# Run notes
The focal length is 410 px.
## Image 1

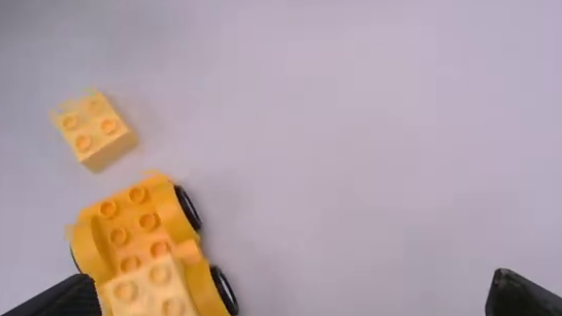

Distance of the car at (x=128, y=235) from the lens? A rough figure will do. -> 20 centimetres
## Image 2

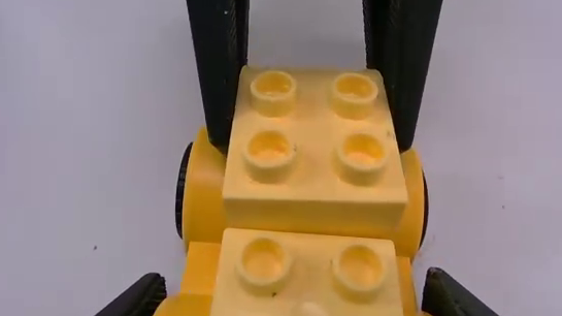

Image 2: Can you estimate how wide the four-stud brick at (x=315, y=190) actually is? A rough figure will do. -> 3 centimetres
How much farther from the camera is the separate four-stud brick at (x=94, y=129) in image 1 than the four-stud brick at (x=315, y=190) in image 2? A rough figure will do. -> 16 centimetres
